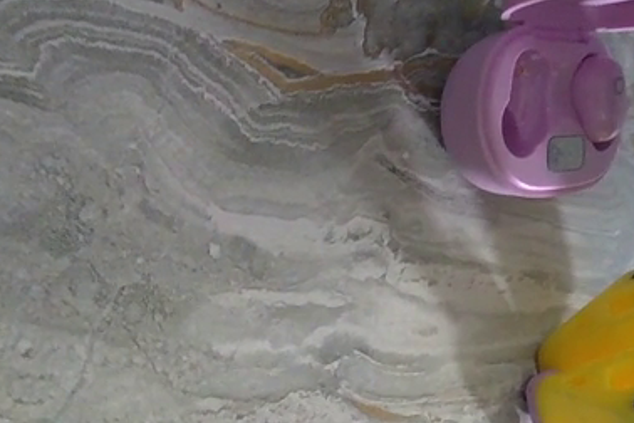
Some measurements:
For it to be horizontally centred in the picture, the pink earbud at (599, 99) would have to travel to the left.
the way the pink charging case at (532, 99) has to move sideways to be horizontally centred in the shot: left.
